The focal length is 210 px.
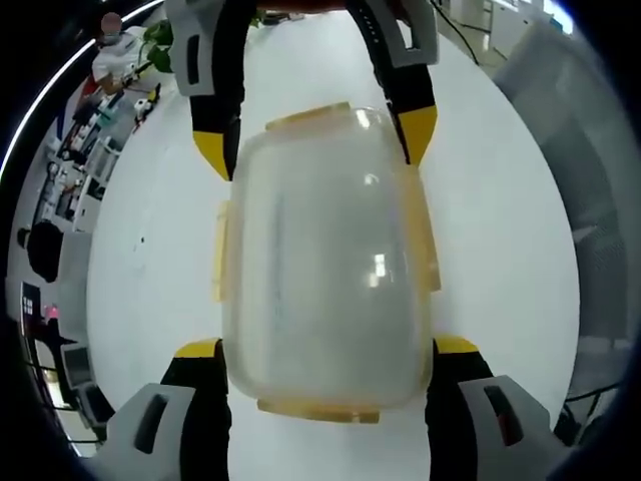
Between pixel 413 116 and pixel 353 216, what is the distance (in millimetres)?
78

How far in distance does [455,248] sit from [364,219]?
3.06 inches

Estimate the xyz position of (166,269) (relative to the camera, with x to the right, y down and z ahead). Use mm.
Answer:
(-208, 37, 219)

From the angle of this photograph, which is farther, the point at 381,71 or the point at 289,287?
the point at 289,287

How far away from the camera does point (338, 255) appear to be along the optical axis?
141 millimetres

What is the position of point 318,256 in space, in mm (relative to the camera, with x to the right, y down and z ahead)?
(-5, 10, 145)

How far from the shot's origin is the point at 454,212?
150 mm

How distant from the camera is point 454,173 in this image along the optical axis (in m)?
0.158

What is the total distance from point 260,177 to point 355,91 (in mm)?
165

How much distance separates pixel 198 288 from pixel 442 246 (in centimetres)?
23.7

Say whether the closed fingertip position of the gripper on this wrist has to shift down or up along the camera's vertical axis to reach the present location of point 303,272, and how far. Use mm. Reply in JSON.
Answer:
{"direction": "up", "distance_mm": 29}

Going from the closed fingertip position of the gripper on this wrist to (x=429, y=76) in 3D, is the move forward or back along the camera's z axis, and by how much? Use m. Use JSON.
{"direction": "back", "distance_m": 0.058}

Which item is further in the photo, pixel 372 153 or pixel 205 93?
pixel 372 153

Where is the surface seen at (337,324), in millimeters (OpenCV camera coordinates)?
(7, 54, 131)

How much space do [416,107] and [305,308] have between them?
13.5 centimetres

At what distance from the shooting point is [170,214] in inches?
9.58

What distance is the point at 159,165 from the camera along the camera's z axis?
0.303m

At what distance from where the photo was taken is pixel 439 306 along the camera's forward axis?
13.7cm

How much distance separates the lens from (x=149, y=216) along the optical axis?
0.265 m

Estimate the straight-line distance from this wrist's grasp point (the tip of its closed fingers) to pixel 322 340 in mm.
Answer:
17

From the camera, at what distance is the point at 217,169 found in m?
0.117

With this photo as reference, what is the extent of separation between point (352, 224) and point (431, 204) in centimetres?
7.3

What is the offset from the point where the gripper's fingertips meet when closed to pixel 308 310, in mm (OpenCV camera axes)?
(-9, -4, 13)

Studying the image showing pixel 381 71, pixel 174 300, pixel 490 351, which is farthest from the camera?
pixel 174 300

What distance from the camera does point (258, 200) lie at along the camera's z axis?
166 mm

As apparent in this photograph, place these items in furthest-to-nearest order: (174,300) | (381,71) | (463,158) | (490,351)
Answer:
(174,300) > (463,158) > (490,351) > (381,71)
